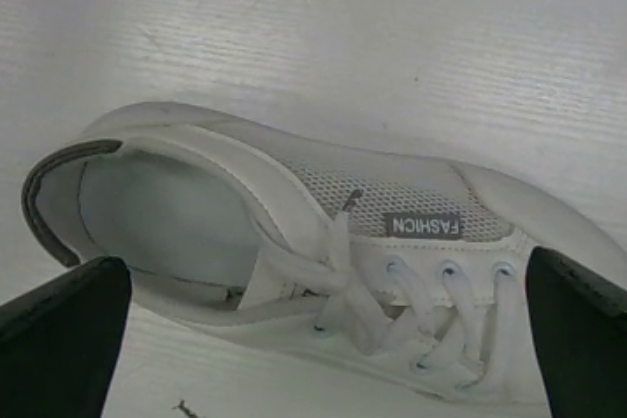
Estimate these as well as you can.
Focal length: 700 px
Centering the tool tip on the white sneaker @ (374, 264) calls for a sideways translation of 14 millimeters right.
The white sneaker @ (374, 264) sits 222 millimeters from the camera.
